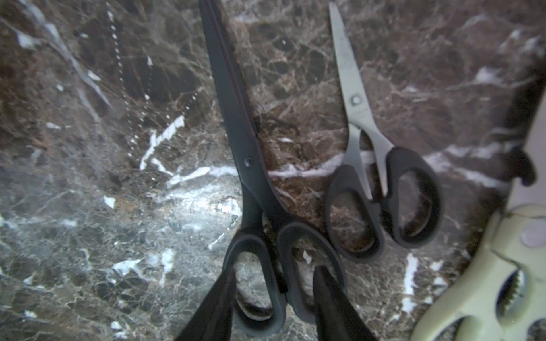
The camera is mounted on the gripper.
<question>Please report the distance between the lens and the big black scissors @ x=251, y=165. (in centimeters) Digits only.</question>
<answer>9.7</answer>
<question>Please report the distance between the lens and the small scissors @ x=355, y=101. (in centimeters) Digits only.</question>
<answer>9.0</answer>
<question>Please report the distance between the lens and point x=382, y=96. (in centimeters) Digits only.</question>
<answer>9.1</answer>
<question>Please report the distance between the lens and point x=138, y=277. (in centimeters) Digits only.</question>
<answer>12.5</answer>
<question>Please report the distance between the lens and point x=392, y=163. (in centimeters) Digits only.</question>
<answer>9.4</answer>
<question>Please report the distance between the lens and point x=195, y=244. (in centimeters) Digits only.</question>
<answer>11.6</answer>
